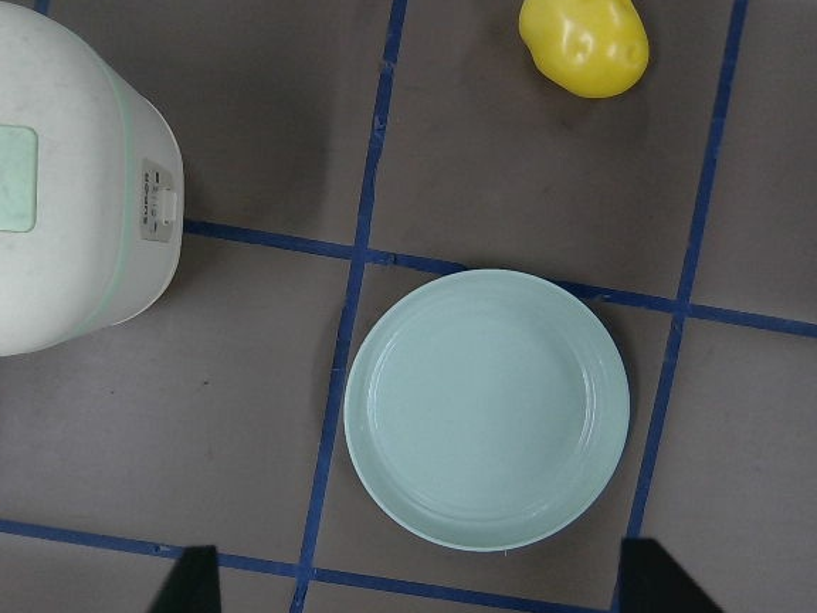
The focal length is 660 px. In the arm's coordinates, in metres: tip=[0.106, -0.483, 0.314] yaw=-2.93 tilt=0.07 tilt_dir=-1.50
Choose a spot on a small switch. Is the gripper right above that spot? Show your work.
Small switch: at (165, 200)
Going straight down, the gripper lands at: (381, 387)
Error right in the picture ≈ -0.128 m
Error up in the picture ≈ 0.123 m
Picture right, in the arm's axes = (cos(yaw), sin(yaw)) = (cos(-2.93), sin(-2.93)) = (-0.978, -0.210)
Picture up, in the arm's axes = (-sin(yaw), cos(yaw)) = (0.210, -0.978)
Move = error right × picture right + error up × picture up = -0.128 × (-0.978, -0.210) + 0.123 × (0.210, -0.978) = (0.151, -0.093) m
New position = tip + move = (0.106, -0.483) + (0.151, -0.093) = (0.257, -0.576) m
Distance to move = √(0.151² + (-0.093)²) = 0.177 m
Lined up (within 0.02 m)? 0.177 ≥ 0.02, so no
